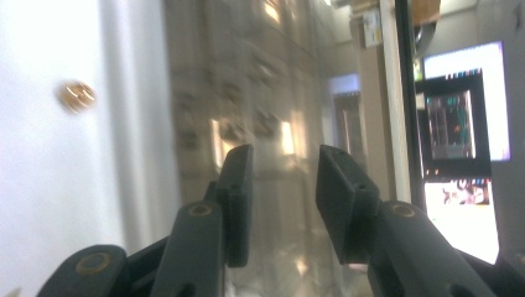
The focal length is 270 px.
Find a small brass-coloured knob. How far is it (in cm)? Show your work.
Location: (76, 92)
Edge pixels: (71, 83), (83, 108)
Size in the image = sqrt((83 - 71)**2 + (108 - 83)**2) = 28 px
Actual size ~ 1.3 cm
Distance from the camera = focal length * actual size / size in the image = 270 * 1.3 / 28 = 12.5 cm
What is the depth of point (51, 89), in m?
0.12
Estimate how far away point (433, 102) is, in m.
1.37
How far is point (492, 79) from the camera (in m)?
2.48
